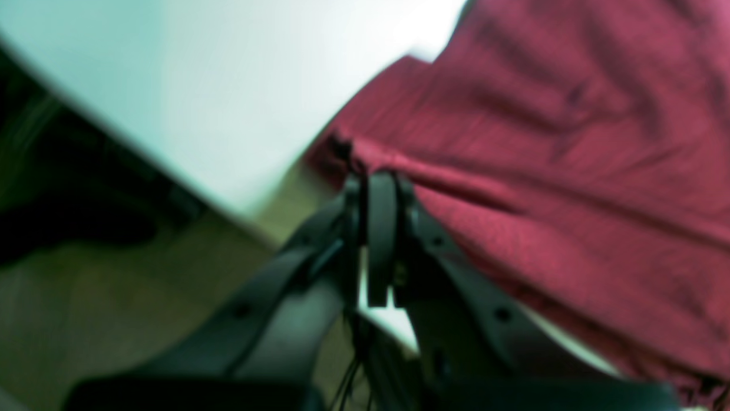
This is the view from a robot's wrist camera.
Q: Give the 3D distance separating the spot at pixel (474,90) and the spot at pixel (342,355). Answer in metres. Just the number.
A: 1.074
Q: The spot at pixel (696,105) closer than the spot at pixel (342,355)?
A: Yes
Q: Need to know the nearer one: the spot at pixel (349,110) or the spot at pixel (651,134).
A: spot at pixel (349,110)
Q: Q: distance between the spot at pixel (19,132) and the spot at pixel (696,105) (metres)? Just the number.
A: 1.208
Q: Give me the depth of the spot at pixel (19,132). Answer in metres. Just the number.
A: 0.766
